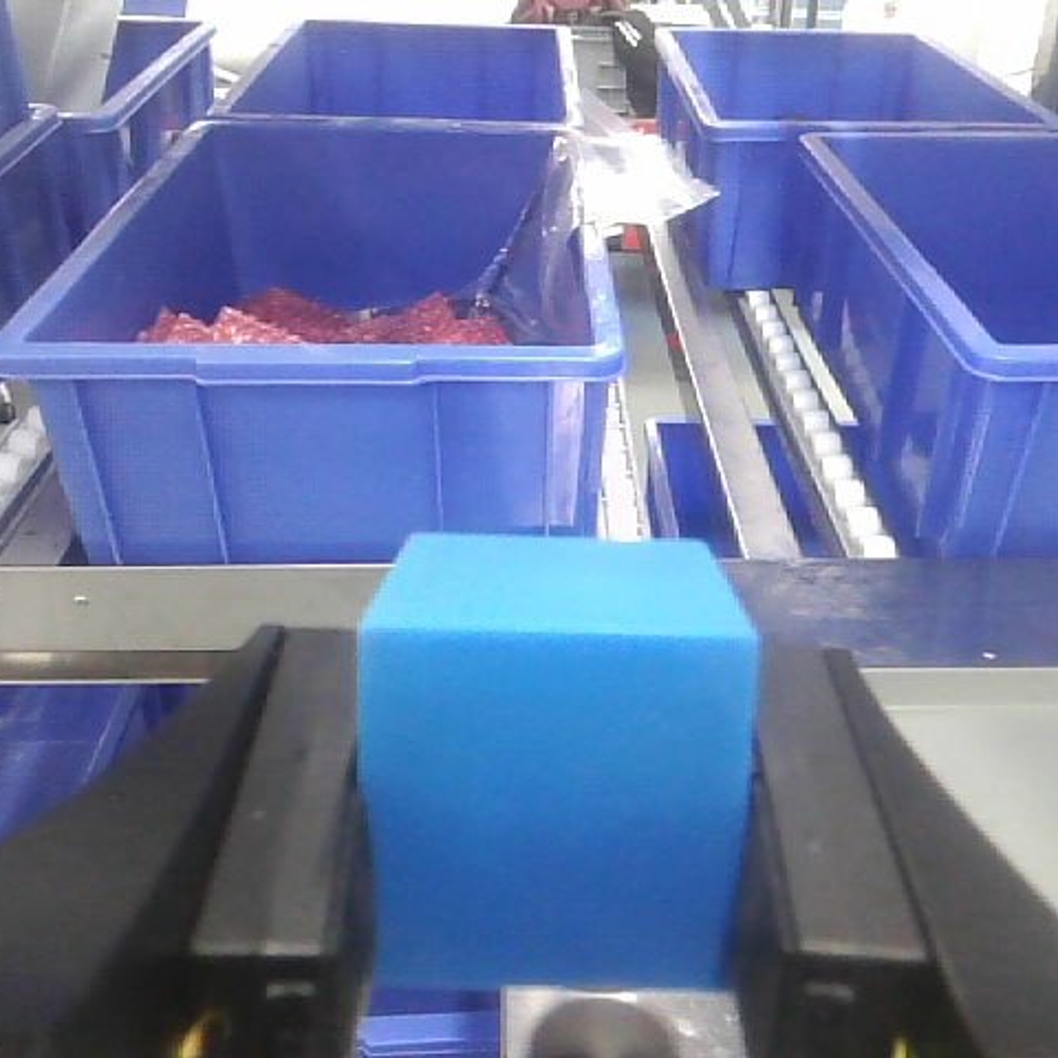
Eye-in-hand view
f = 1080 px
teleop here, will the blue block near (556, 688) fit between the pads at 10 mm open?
nope
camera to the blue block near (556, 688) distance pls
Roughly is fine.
0.09 m
